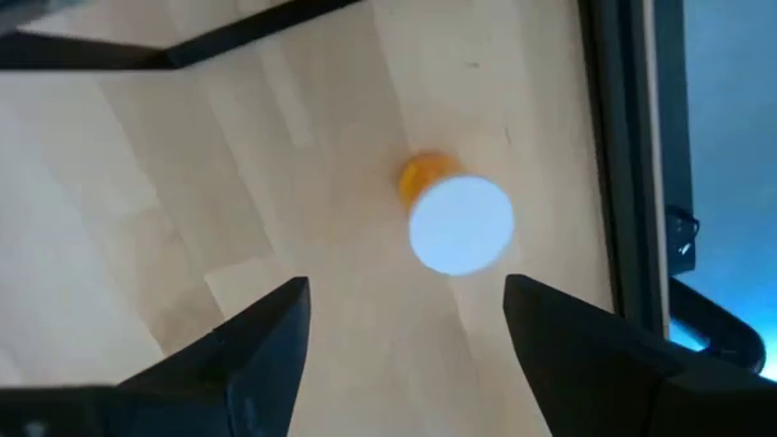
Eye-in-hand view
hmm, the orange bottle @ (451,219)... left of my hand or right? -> right
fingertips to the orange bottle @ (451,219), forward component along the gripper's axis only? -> 6.7 centimeters
